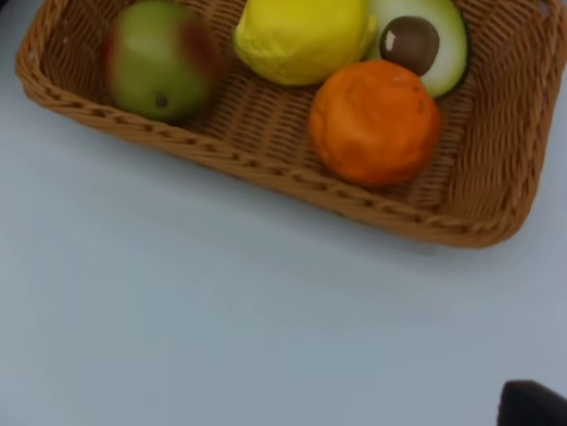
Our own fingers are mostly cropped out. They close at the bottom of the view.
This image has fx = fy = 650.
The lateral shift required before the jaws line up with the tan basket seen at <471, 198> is 14.2 cm right.
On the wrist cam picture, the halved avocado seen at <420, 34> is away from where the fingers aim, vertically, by 4.4 cm up.
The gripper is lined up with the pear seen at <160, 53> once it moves 3.5 cm left and 3.7 cm up.
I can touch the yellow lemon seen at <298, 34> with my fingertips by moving 4.3 cm right, 4.5 cm up and 30.3 cm forward.
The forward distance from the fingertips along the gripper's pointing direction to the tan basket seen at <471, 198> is 26.2 cm.
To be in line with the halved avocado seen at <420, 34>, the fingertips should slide 11.6 cm right.
